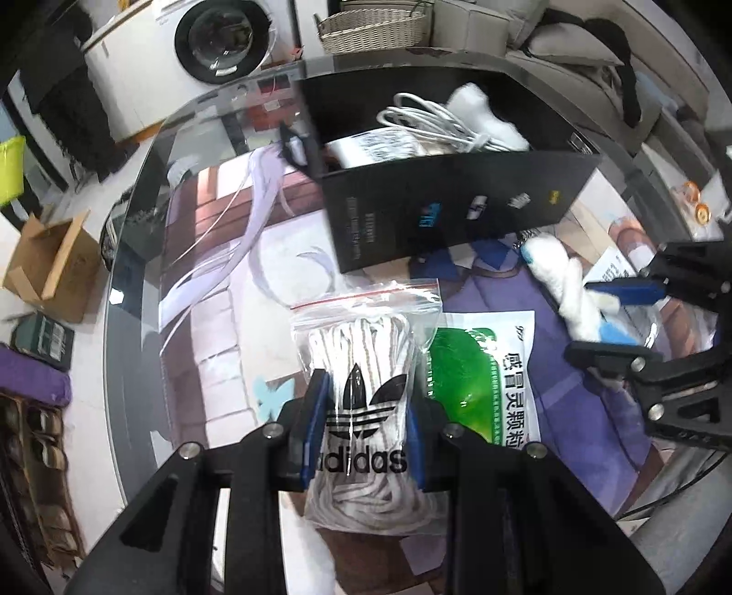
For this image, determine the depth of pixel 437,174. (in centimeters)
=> 10.7 cm
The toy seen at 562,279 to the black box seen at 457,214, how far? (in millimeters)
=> 70 mm
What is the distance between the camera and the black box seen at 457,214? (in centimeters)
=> 13.7 cm
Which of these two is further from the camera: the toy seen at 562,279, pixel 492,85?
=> pixel 492,85
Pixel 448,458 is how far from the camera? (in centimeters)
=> 6.9 cm
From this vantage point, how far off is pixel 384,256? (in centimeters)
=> 15.6 cm
